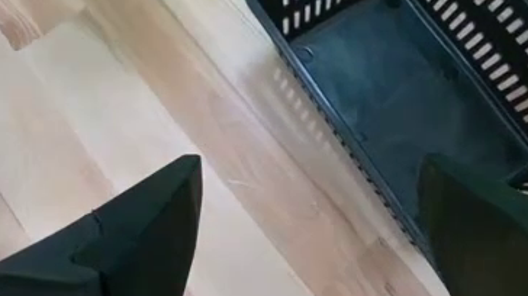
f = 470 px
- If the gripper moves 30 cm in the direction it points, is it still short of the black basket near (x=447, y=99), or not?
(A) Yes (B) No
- (B) No
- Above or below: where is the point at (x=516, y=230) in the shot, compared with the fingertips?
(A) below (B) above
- (A) below
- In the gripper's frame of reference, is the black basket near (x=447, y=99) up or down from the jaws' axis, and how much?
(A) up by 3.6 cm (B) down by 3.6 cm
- (B) down by 3.6 cm
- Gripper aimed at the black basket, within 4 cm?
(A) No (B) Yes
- (A) No
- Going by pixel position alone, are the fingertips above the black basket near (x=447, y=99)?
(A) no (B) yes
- (A) no
